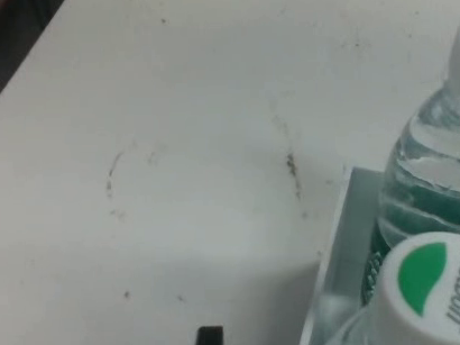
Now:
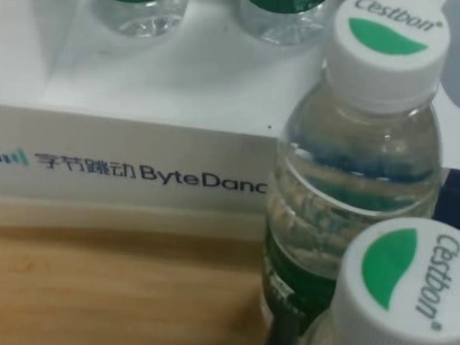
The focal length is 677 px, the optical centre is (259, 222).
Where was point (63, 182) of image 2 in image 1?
out of view
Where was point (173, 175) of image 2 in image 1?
out of view
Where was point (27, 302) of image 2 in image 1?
out of view
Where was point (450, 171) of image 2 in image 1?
out of view
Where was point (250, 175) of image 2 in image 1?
out of view
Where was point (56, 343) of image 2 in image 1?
out of view
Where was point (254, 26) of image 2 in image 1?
out of view
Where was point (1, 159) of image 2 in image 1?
out of view
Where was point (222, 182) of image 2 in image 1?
out of view
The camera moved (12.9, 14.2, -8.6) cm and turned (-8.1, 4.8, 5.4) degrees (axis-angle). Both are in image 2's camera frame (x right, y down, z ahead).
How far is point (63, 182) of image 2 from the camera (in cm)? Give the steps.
In image 1: out of view, so can't triangulate
Depth: about 36.0 cm
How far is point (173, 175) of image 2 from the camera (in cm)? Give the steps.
In image 1: out of view, so can't triangulate
Depth: about 34.1 cm
